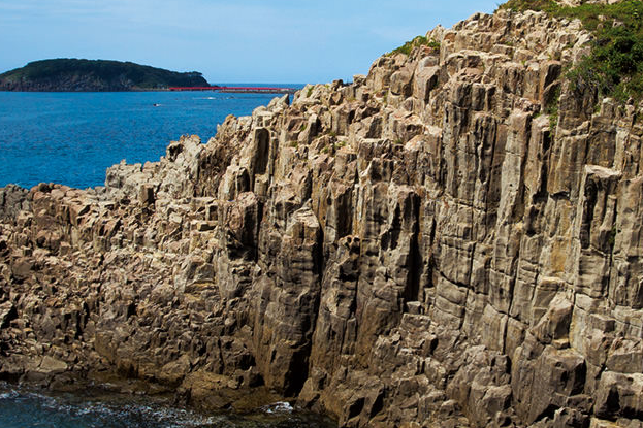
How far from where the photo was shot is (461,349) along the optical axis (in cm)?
3925

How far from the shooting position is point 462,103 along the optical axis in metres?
40.8

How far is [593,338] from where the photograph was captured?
34573mm

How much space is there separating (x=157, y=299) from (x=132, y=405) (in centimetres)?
674

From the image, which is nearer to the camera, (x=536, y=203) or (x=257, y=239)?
(x=536, y=203)

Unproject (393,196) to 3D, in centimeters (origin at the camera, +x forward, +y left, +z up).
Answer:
(4229, -368, 86)

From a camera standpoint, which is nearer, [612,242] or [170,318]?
[612,242]

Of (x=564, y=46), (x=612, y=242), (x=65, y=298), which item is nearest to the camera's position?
(x=612, y=242)

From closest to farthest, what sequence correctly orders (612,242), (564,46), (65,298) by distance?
(612,242)
(564,46)
(65,298)

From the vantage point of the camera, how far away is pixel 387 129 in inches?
1811

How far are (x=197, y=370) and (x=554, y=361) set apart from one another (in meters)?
19.8

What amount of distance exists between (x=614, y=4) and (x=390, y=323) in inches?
829

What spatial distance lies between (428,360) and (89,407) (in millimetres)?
17684

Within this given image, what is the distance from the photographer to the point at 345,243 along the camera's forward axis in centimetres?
4315

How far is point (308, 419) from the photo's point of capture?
4174 centimetres

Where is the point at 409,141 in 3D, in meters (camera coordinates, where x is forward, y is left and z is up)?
(44.43, -4.67, 3.78)

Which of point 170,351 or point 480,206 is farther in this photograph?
point 170,351

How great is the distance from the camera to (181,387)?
45.0 m

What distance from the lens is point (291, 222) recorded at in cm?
4495

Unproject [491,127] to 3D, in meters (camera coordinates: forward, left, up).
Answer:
(39.48, -8.06, 4.07)

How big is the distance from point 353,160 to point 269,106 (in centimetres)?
1243

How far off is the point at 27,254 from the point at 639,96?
1543 inches

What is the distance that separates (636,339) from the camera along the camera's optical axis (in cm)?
3377
